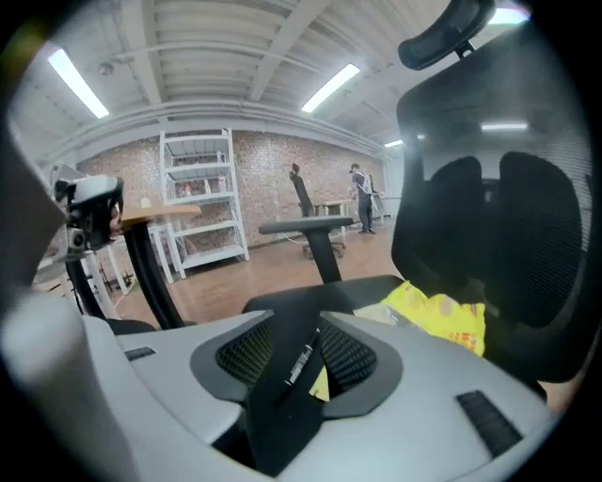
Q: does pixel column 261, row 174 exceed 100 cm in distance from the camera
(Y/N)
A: Y
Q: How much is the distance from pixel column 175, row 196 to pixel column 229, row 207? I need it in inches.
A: 36.4 in
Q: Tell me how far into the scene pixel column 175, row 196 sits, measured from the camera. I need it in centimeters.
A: 175.8 cm
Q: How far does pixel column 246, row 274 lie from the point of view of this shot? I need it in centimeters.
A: 151.1 cm
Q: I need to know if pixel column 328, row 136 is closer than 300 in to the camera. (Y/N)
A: Y
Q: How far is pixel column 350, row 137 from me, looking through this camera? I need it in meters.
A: 3.086 m
